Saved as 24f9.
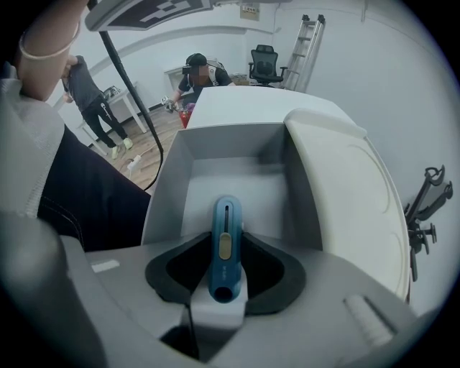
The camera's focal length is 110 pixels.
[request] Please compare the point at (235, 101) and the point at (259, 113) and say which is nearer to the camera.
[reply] the point at (259, 113)
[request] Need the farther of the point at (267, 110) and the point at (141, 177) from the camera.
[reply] the point at (141, 177)
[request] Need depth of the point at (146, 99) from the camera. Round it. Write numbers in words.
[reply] one hundred sixty-three centimetres
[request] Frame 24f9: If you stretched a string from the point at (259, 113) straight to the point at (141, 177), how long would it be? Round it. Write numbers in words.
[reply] one hundred twenty-five centimetres
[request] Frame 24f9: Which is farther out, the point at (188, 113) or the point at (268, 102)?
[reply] the point at (188, 113)
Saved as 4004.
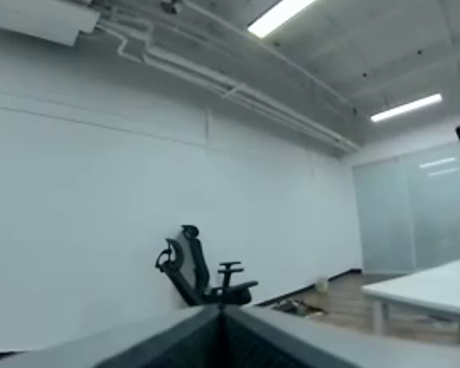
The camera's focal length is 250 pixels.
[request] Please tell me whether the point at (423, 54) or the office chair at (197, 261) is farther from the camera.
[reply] the point at (423, 54)
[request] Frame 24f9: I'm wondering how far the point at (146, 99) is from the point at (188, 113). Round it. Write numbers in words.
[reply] one hundred ninety-seven centimetres
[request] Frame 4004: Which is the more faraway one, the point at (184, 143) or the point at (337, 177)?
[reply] the point at (337, 177)
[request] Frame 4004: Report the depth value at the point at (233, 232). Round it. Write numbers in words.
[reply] two hundred sixty-two centimetres
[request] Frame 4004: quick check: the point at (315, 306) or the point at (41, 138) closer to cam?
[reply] the point at (41, 138)
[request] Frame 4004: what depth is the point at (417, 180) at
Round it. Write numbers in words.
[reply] three hundred seventy centimetres
